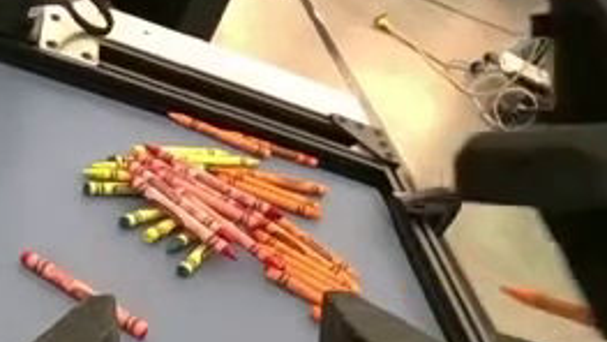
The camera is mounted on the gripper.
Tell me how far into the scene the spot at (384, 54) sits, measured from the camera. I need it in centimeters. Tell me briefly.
From where the picture was taken, the spot at (384, 54) is about 403.6 centimeters away.
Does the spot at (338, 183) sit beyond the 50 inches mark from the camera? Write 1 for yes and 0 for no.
0
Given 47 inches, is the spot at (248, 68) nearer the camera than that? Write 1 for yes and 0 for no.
1
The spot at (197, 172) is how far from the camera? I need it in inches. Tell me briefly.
Measured from the camera, the spot at (197, 172) is 21.9 inches away.
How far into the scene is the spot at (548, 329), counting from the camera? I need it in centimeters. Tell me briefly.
Relative to the camera, the spot at (548, 329) sits at a depth of 254.8 centimeters.
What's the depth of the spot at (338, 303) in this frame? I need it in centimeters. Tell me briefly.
Along the camera's viewing axis, the spot at (338, 303) is 10.1 centimeters out.
